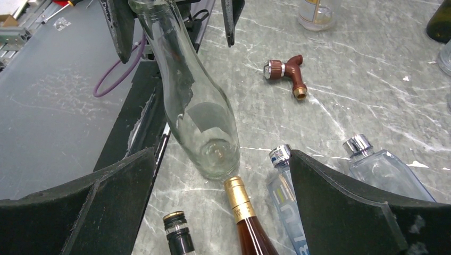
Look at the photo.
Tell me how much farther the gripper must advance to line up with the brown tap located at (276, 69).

293mm in the pointing direction.

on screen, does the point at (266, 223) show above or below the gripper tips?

In the picture, the point at (266, 223) is below the gripper tips.

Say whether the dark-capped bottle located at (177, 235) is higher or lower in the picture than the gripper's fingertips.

In the picture, the dark-capped bottle located at (177, 235) appears lower than the gripper's fingertips.

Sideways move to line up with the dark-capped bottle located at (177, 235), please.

Best guess: 58mm left.

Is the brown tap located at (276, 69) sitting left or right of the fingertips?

The answer is right.

